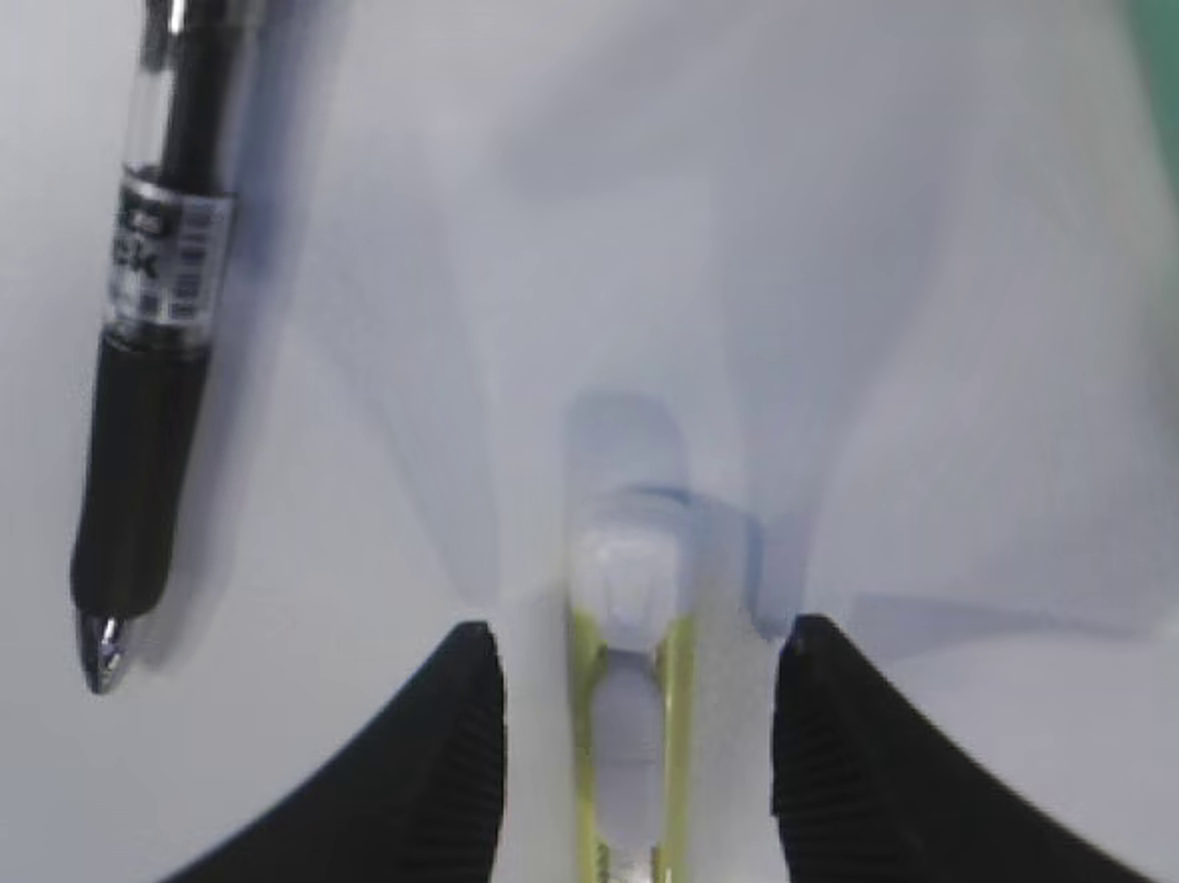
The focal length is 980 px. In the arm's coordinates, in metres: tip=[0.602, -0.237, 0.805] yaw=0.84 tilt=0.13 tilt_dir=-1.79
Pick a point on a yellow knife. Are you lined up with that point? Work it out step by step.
Yellow knife: at (634, 772)
Spot straight below the gripper: (633, 647)
Offset right in the image ≈ 0.001 m
Offset up in the image ≈ -0.016 m
Image right, in the arm's axes = (cos(yaw), sin(yaw)) = (cos(0.84), sin(0.84)) = (0.667, 0.745)
Image up, in the arm's axes = (-sin(yaw), cos(yaw)) = (-0.745, 0.667)
Move = offset right · image right + offset up · image up = 0.001 · (0.667, 0.745) + (-0.016) · (-0.745, 0.667) = (0.013, -0.010) m
Goal = tip + move = (0.602, -0.237) + (0.013, -0.010) = (0.615, -0.247) m
Distance to move = √(0.013² + (-0.010)²) = 0.016 m
Lined up (within 0.02 m)? 0.016 < 0.02, so yes
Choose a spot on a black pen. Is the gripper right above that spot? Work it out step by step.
Black pen: at (150, 338)
Spot straight below the gripper: (633, 647)
Offset right in the image ≈ -0.055 m
Offset up in the image ≈ 0.036 m
Image right, in the arm's axes = (cos(yaw), sin(yaw)) = (cos(0.84), sin(0.84)) = (0.667, 0.745)
Image up, in the arm's axes = (-sin(yaw), cos(yaw)) = (-0.745, 0.667)
Move = offset right · image right + offset up · image up = -0.055 · (0.667, 0.745) + 0.036 · (-0.745, 0.667) = (-0.064, -0.017) m
Goal = tip + move = (0.602, -0.237) + (-0.064, -0.017) = (0.538, -0.254) m
Distance to move = √((-0.064)² + (-0.017)²) = 0.066 m
Lined up (within 0.02 m)? 0.066 ≥ 0.02, so no
